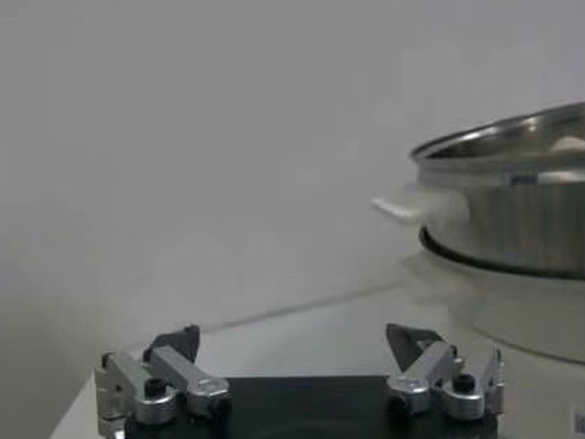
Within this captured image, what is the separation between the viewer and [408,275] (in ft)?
1.203

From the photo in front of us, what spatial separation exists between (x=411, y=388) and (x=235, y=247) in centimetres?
51.5

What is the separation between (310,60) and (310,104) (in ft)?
0.185

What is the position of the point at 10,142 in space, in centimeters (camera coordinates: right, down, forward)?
(-37.7, -10.3, 60.2)

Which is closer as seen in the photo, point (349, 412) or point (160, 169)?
point (349, 412)

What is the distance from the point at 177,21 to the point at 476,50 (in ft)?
1.302

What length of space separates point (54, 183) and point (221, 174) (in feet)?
0.749

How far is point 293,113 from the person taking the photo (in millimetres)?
630

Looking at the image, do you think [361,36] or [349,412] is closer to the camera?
[349,412]

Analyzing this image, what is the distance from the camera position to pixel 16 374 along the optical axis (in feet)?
2.205

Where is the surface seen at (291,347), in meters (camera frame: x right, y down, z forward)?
(-0.002, 0.160, 0.581)

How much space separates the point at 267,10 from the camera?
0.599 metres

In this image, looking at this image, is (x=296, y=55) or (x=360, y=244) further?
(x=360, y=244)

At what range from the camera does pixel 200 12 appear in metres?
0.591

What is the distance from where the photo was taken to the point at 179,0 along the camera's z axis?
0.586 m

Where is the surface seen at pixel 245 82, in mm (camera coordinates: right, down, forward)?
(-63, -180, 616)

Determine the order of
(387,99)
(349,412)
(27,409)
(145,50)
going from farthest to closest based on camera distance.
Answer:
(27,409) > (387,99) > (145,50) > (349,412)

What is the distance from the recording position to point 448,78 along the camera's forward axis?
63.9cm

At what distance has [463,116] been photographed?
65.1 centimetres

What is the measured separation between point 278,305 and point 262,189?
0.174 m

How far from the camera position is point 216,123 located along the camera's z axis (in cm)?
62.3

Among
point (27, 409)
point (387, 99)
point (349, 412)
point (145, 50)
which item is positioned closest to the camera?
point (349, 412)

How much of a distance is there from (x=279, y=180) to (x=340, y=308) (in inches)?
7.89
